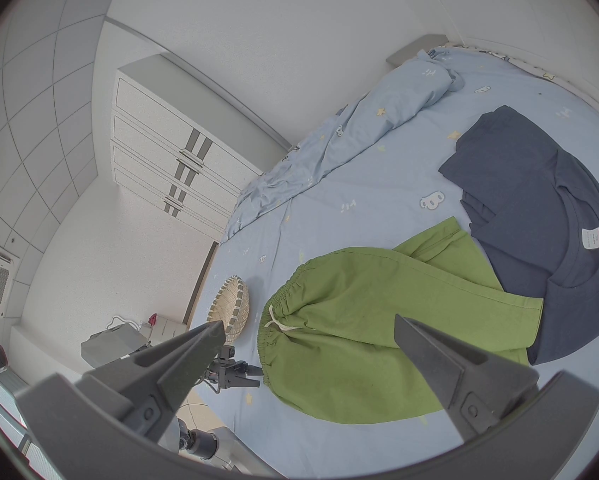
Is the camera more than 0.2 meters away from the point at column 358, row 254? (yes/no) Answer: yes
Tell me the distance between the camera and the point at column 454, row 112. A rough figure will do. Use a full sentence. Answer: From where the picture was taken, the point at column 454, row 112 is about 0.3 meters away.
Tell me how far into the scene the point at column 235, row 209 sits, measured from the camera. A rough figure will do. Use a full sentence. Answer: From the viewpoint of this photo, the point at column 235, row 209 is 1.3 meters away.
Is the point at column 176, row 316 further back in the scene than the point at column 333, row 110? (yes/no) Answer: yes
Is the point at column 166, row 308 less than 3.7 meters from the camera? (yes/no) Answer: yes
